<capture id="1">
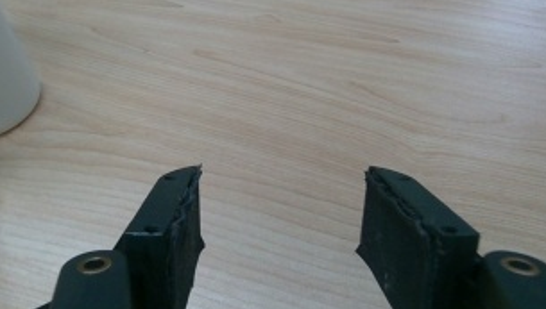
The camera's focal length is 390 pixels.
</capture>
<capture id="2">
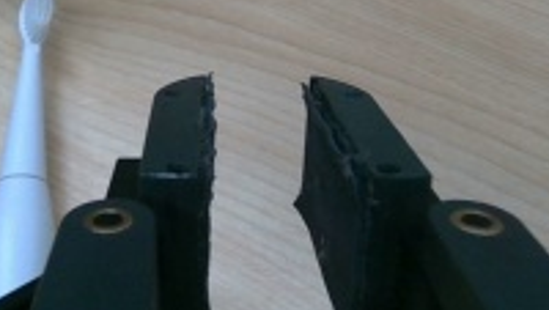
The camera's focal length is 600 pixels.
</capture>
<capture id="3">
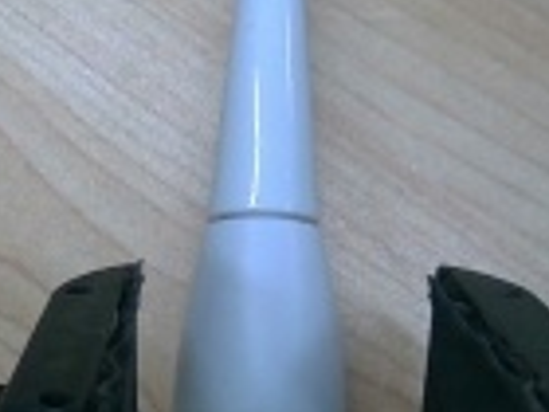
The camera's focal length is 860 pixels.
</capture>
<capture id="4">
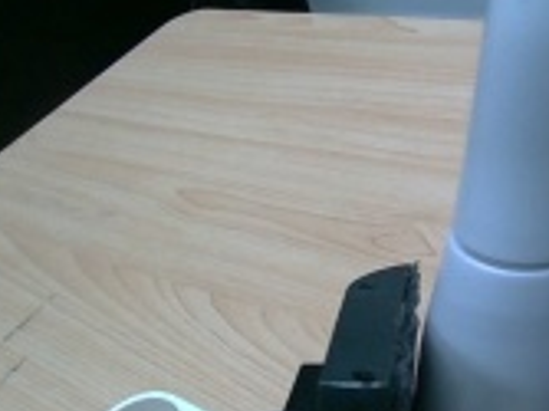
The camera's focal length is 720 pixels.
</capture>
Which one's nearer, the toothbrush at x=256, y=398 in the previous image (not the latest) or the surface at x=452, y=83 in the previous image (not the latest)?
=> the toothbrush at x=256, y=398 in the previous image (not the latest)
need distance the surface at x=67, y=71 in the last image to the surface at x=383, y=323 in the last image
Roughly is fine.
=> 136 centimetres
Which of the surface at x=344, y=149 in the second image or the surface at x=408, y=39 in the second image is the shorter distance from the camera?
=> the surface at x=344, y=149 in the second image
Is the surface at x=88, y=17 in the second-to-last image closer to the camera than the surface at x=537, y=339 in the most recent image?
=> no
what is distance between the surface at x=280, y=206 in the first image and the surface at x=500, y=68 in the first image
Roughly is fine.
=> 19 centimetres
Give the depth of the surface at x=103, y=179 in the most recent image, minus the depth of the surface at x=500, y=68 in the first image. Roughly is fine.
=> 14 centimetres
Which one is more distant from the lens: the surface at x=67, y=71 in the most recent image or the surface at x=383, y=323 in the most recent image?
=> the surface at x=67, y=71 in the most recent image
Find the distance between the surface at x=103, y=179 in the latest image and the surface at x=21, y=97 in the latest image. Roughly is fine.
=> 96 centimetres
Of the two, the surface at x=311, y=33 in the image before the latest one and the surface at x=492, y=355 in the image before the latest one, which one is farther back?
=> the surface at x=311, y=33 in the image before the latest one
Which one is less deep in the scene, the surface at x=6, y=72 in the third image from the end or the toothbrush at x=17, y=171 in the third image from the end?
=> the toothbrush at x=17, y=171 in the third image from the end
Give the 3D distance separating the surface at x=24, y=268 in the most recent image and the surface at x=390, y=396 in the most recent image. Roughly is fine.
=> 34 centimetres
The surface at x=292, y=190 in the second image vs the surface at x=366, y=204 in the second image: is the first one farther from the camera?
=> yes
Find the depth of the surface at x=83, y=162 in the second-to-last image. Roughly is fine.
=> 14 centimetres
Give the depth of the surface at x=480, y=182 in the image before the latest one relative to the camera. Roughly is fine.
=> 13 centimetres
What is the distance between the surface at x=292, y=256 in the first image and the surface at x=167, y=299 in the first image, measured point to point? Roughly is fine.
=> 12 centimetres
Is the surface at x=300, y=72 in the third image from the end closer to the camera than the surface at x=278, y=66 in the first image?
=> yes
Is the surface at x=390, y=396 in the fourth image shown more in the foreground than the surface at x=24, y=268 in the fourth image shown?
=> yes
